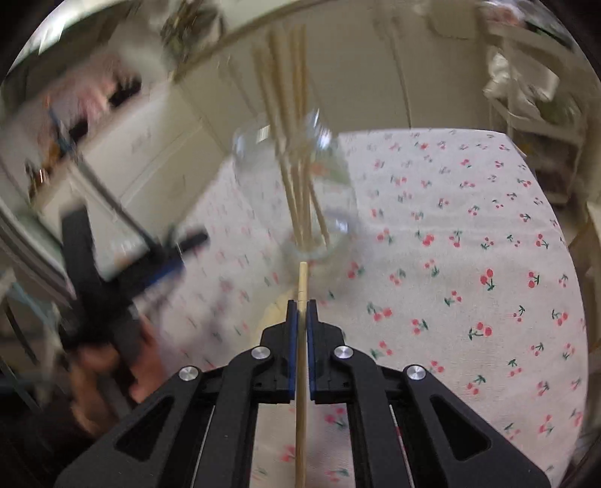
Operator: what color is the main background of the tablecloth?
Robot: The tablecloth background is white.
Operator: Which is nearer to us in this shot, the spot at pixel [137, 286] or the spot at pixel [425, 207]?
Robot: the spot at pixel [137, 286]
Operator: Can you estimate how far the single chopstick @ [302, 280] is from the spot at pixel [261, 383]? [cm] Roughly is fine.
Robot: 8 centimetres
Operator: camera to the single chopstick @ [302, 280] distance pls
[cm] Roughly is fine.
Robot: 14 centimetres
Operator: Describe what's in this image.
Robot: A black gripper holds a thin wooden stick over a table with a patterned cloth, with a clear glass container of similar sticks ahead and a hand holding a blurry black device on the left.
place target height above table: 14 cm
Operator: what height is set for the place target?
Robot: 14 cm above the table
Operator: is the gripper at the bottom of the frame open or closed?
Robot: Closed on a thin stick
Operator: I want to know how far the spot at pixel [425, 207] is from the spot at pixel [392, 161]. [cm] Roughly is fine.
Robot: 9 centimetres
